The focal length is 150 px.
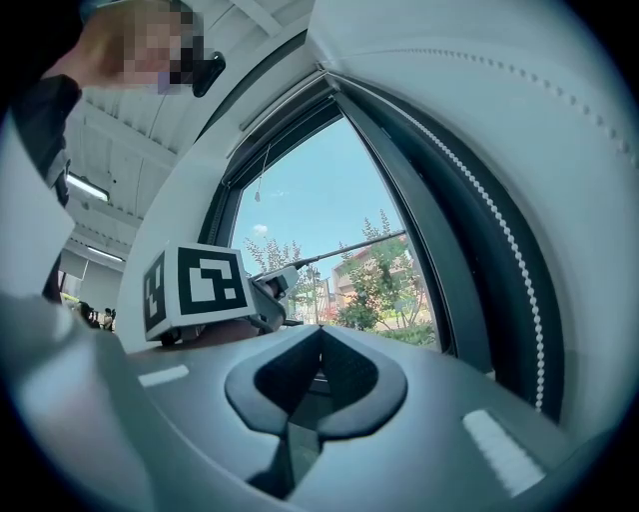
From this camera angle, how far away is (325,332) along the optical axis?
0.093 m

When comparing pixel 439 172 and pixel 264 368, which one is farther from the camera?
pixel 439 172

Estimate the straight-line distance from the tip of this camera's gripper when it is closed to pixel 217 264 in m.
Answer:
0.089

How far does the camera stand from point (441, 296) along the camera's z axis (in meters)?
0.123

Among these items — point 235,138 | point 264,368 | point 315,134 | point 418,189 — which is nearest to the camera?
point 264,368

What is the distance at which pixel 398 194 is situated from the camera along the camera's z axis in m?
0.186

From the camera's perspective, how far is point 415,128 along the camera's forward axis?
0.129m

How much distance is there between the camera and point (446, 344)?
112 millimetres

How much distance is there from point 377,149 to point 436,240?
166 millimetres

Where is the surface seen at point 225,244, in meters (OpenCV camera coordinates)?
(-0.423, -0.033, 0.588)

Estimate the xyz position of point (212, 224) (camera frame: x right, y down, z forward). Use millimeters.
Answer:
(-481, -120, 567)

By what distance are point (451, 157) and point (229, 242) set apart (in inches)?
29.17

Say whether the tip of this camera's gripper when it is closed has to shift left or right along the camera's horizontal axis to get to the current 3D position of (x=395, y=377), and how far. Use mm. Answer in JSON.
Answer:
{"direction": "right", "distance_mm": 37}

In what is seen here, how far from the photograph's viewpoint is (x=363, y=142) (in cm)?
26.5

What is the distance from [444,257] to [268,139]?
0.696 m

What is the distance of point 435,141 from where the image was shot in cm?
10.8

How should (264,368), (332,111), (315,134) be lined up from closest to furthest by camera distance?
(264,368) < (332,111) < (315,134)

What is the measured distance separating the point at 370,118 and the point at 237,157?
36.61 inches

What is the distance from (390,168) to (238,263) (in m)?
0.213

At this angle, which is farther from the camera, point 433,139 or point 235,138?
point 235,138

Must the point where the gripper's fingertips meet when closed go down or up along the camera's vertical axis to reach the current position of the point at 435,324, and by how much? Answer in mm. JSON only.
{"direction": "down", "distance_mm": 22}

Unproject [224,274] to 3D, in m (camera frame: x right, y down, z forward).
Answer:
(-0.079, 0.018, 0.107)

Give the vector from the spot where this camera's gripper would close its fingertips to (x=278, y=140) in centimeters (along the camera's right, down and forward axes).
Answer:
(-17.2, -49.8, 40.3)

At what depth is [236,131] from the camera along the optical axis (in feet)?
2.828

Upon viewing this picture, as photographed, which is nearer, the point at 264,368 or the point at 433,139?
the point at 264,368

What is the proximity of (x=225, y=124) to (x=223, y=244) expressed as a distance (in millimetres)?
947

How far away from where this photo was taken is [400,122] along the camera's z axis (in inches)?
6.05
